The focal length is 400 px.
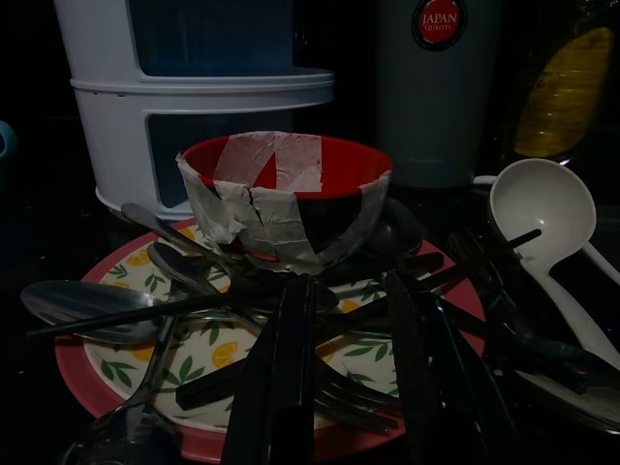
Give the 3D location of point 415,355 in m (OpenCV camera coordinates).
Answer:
(0.020, 0.026, 0.080)

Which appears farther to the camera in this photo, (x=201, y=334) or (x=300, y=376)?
(x=201, y=334)

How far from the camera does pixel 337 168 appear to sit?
28.2 centimetres

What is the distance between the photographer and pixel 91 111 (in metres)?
0.292

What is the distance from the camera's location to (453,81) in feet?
1.175

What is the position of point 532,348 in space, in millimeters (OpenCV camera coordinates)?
(95, 53, 171)

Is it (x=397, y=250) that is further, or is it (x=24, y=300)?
(x=397, y=250)

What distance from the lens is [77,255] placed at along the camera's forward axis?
0.924 ft

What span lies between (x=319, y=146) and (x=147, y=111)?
12.2cm

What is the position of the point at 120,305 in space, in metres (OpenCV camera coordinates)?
(-0.094, 0.037, 0.187)

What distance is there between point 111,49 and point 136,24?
0.97 inches

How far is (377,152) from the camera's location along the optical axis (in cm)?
25.7

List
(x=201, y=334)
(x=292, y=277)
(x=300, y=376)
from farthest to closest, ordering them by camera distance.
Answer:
(x=292, y=277), (x=201, y=334), (x=300, y=376)

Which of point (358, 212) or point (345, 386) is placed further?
point (358, 212)

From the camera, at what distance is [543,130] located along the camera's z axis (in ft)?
1.445

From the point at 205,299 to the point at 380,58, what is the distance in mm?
303

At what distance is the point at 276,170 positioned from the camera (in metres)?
0.291

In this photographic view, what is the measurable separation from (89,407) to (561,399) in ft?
0.581

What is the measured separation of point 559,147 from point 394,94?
21.4 centimetres

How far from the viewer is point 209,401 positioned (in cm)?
15.3

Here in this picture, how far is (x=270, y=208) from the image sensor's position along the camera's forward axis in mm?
184

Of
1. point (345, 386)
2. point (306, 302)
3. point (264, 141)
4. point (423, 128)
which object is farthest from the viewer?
point (423, 128)

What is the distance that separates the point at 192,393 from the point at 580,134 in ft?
1.575
